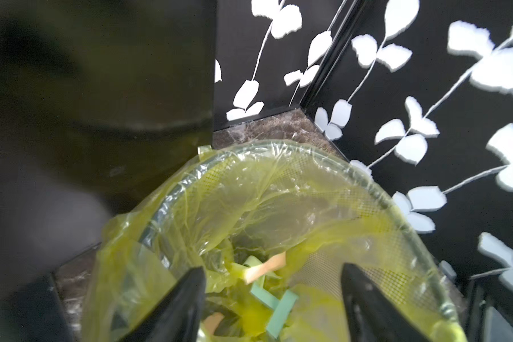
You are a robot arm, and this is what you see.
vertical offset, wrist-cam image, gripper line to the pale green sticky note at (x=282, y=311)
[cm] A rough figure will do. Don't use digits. twenty-three centimetres down
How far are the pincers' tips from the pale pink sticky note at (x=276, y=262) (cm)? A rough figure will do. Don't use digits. twenty-five centimetres
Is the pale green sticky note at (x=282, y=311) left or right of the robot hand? right
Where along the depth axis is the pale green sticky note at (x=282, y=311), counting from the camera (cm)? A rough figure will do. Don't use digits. twenty-nine centimetres
